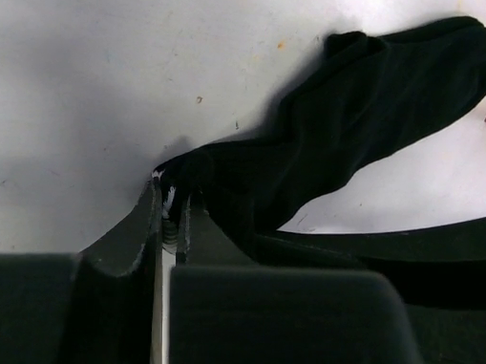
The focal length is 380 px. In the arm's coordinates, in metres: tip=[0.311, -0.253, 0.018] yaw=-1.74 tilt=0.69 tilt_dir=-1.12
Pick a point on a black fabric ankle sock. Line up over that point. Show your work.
Black fabric ankle sock: pixel (383, 92)
Going straight down, the gripper lands at: (164, 178)
Offset right in the picture ≈ 0.125 m
Offset up in the picture ≈ 0.019 m
Picture right, in the arm's axes = (cos(yaw), sin(yaw)) = (cos(-1.74), sin(-1.74)) = (-0.168, -0.986)
Picture up, in the arm's axes = (-sin(yaw), cos(yaw)) = (0.986, -0.168)
Move = offset right · picture right + offset up · picture up = 0.125 · (-0.168, -0.986) + 0.019 · (0.986, -0.168) = (-0.002, -0.126) m
Goal = tip + move = (0.311, -0.253) + (-0.002, -0.126) = (0.309, -0.379) m
Distance to move = √((-0.002)² + (-0.126)²) = 0.126 m
Lined up before the move (within 0.02 m)? 0.126 ≥ 0.02, so no
